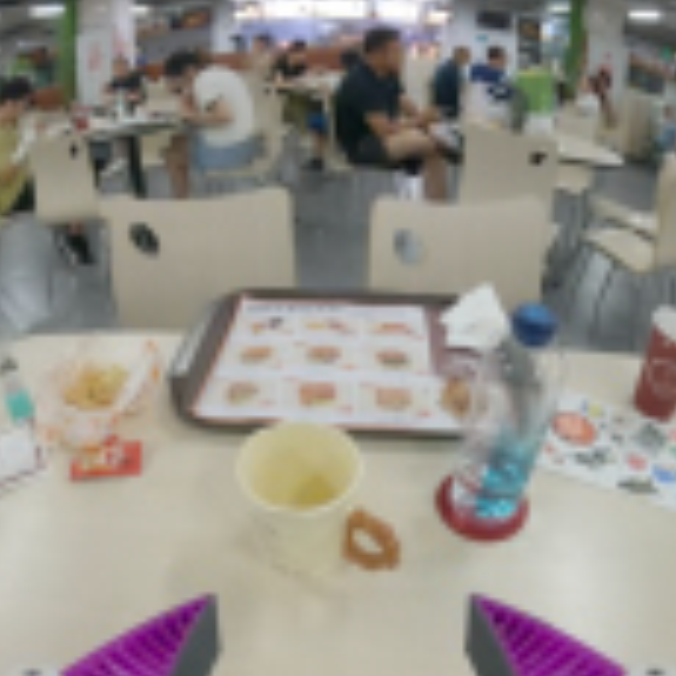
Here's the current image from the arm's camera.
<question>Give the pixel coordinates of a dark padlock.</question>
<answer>no dark padlock in this image</answer>
